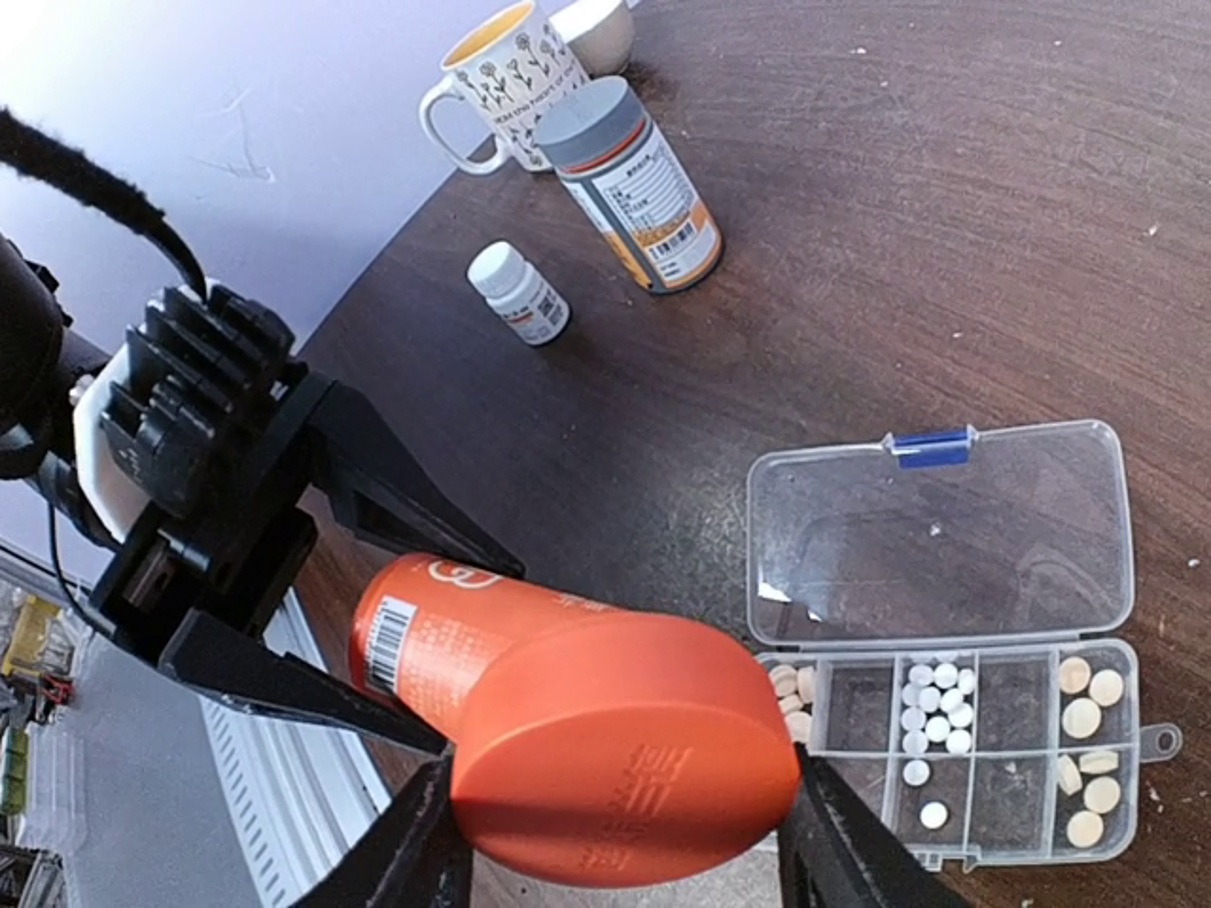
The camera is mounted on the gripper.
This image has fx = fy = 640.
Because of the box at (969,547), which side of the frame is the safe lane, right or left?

left

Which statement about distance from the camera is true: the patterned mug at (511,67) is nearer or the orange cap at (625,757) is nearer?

the orange cap is nearer

